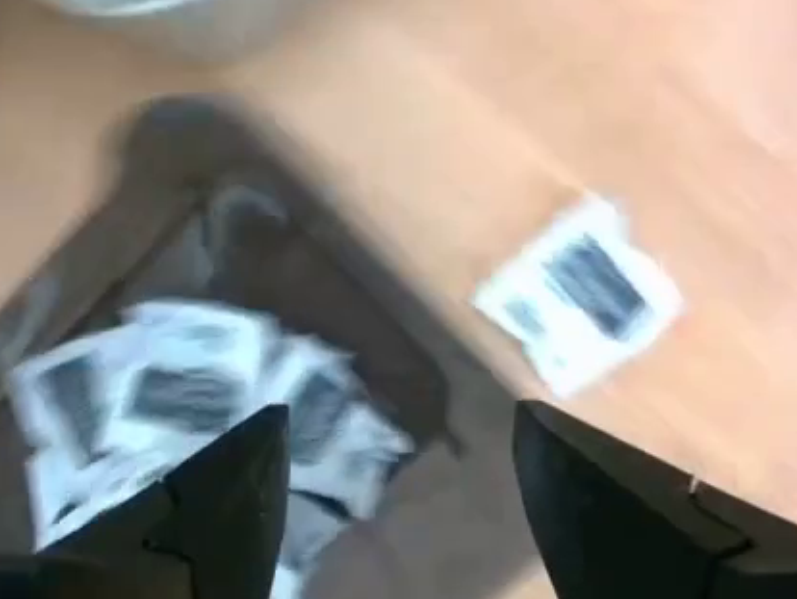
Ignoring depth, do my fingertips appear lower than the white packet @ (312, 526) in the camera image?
No.
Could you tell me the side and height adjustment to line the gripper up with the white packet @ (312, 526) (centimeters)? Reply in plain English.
In the plane normal to the approach direction, the tool must move to align with the white packet @ (312, 526) by 2.1 cm to the left and 9.5 cm down.
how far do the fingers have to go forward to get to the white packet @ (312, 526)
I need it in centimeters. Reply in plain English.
Looking down the gripper's axis, the fingertips are behind the white packet @ (312, 526) by 9.1 cm.
